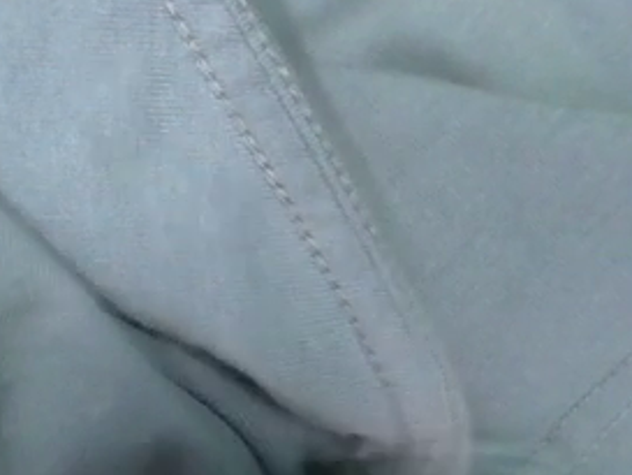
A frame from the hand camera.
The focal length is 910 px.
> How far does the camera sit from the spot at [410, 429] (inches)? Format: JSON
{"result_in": 4.6}
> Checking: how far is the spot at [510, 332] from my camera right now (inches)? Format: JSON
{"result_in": 5.0}
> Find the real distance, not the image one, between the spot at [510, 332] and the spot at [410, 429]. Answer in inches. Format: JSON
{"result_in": 0.8}
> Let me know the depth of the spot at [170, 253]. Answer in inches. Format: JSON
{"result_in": 4.6}
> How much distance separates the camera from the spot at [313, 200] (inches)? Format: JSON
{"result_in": 4.5}
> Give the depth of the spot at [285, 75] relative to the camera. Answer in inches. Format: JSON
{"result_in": 4.5}
